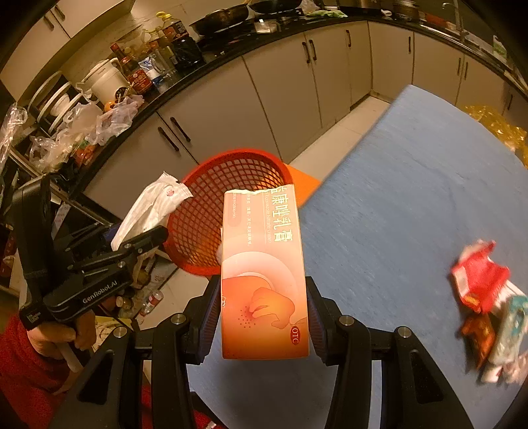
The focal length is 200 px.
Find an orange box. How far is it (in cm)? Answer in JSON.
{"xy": [264, 274], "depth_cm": 9.9}
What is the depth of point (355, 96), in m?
1.134
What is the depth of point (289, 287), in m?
0.095
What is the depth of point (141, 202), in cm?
18.9
